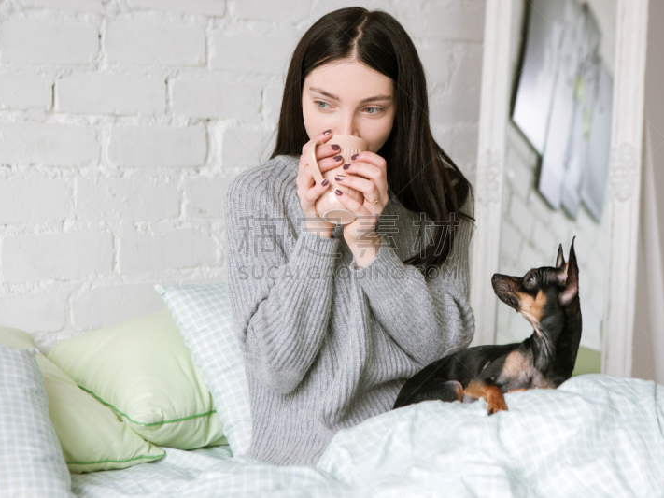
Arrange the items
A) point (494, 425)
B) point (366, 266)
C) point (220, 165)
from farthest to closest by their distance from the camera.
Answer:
point (220, 165) → point (366, 266) → point (494, 425)

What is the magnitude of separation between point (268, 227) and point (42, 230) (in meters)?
0.66

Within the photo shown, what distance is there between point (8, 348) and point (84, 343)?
0.27 m

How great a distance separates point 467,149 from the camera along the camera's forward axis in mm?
1997

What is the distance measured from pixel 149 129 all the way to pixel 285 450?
0.89 meters

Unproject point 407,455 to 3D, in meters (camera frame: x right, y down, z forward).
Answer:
(0.10, 0.27, 0.77)

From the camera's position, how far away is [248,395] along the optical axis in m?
1.20

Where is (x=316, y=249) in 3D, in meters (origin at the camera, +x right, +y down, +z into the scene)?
(-0.03, 0.00, 0.99)

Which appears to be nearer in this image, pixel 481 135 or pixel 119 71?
pixel 119 71

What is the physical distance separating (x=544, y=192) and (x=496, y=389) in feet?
3.55

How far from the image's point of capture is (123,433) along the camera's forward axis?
44.1 inches

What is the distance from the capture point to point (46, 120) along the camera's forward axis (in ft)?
4.59

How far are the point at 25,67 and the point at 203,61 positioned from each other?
0.42 metres

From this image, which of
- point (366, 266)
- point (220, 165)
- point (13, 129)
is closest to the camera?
point (366, 266)

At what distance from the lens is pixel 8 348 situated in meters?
1.08

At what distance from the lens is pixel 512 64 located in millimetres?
1810

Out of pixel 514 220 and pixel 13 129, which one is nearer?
pixel 13 129

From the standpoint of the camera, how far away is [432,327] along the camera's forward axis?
106 cm

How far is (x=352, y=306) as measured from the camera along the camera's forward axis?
3.48 ft

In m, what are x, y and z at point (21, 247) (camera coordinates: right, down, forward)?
(-0.72, 0.00, 1.40)

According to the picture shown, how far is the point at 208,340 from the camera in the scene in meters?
1.26

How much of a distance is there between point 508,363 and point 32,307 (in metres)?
1.11
